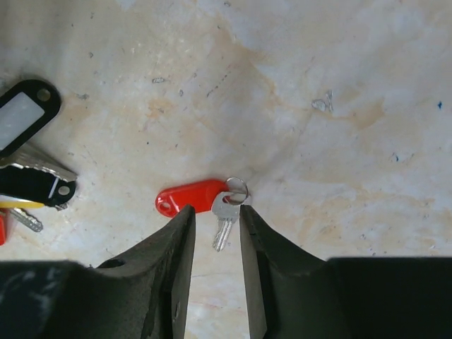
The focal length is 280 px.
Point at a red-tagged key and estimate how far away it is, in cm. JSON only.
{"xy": [198, 194], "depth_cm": 17.3}
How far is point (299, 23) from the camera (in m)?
0.129
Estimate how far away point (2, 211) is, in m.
0.184
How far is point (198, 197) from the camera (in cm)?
17.4
